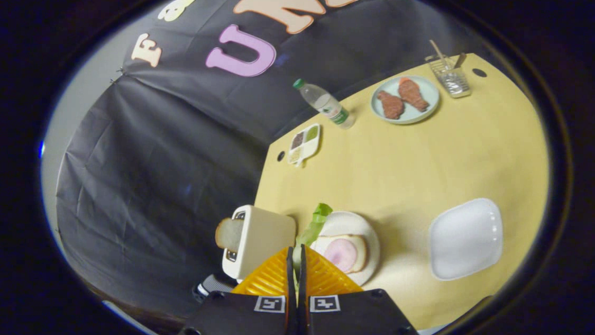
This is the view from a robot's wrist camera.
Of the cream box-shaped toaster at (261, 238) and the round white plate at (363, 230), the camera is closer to the round white plate.
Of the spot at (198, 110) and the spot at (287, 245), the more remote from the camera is the spot at (198, 110).
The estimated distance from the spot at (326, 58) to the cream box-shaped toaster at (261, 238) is seventy-five centimetres.
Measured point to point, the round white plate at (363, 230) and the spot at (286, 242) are twenty-two centimetres apart.
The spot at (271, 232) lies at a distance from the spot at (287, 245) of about seven centimetres.
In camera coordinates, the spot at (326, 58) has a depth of fifty-six centimetres.
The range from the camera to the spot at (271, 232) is forty-two centimetres.
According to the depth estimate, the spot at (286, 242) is forty-three centimetres from the camera.
